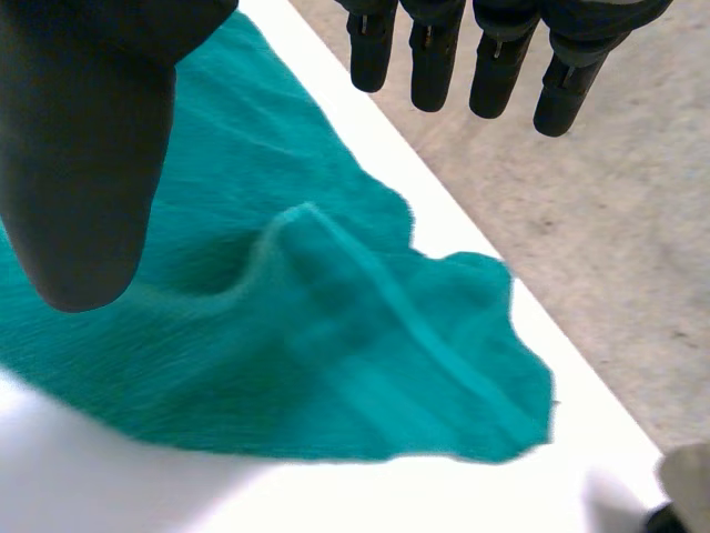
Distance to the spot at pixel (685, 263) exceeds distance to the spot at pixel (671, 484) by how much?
24 cm.
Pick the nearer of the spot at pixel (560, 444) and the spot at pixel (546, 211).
The spot at pixel (560, 444).
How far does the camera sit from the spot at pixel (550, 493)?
32 cm.
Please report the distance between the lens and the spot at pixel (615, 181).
54 cm.
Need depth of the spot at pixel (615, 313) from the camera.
56 cm.
